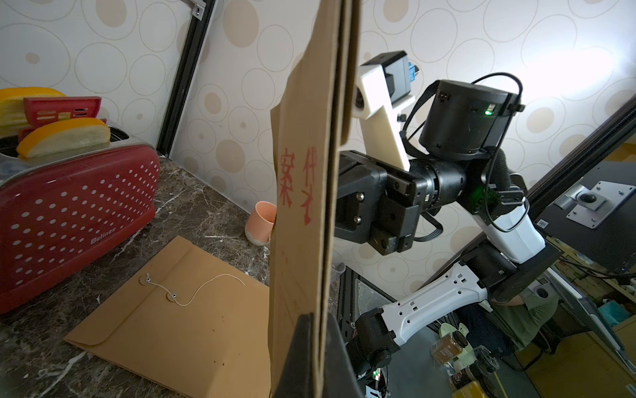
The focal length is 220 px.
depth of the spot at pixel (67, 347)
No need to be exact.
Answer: About 0.30 m.
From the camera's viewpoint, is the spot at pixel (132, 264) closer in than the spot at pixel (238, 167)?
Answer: yes
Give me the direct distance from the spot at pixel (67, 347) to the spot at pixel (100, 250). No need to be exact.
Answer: About 0.14 m.
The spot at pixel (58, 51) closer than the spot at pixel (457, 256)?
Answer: yes
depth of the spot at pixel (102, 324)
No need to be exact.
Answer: Roughly 0.33 m.
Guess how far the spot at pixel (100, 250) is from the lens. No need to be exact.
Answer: The depth is 0.39 m.
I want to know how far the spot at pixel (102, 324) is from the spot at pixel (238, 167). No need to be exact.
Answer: Estimated: 0.51 m.
